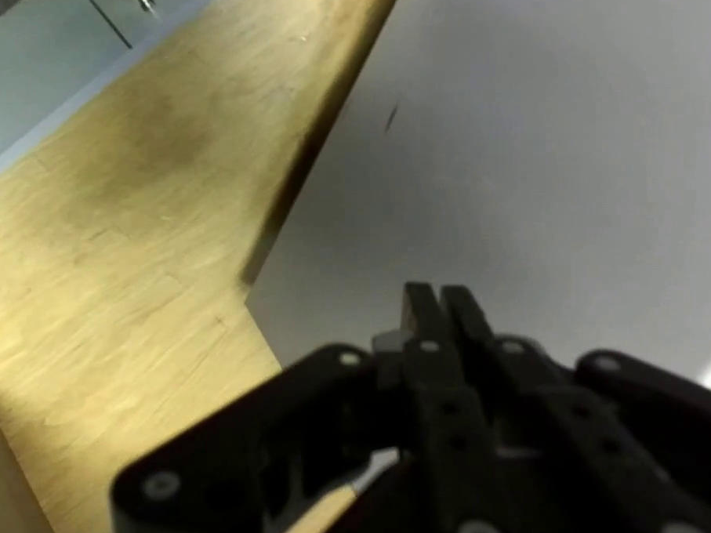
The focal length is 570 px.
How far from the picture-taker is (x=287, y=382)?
0.113 metres

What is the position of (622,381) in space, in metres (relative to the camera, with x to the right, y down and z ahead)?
(0.054, 0.024, 0.121)

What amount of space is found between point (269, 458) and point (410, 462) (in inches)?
0.95

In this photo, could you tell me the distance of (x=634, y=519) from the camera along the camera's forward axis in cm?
7.9

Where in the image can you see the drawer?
(523, 185)

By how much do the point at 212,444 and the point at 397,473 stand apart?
0.031 m

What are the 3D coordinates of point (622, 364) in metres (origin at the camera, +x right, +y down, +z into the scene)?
(0.056, 0.021, 0.126)

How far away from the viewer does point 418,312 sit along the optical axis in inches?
6.01

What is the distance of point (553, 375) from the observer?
0.123 meters

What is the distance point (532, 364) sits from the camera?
5.03 inches

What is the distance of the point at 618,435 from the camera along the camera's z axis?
0.323 feet

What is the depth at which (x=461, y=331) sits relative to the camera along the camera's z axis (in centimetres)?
14.1

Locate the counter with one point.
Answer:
(92, 247)

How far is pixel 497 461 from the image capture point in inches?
3.65
